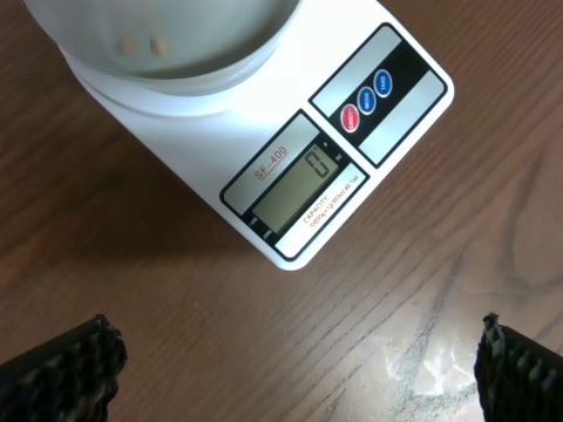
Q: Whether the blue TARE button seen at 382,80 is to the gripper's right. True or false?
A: True
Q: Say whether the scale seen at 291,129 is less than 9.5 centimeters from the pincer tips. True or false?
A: False
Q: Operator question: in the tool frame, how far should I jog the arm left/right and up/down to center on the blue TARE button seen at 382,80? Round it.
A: It's 5 centimeters right and 4 centimeters up in the gripper's frame.
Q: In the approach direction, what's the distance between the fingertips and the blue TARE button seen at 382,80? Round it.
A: Around 16 centimeters to go.
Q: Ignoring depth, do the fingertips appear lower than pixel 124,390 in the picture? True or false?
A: False.
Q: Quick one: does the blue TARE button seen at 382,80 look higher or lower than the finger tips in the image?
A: The blue TARE button seen at 382,80 is higher in the image.
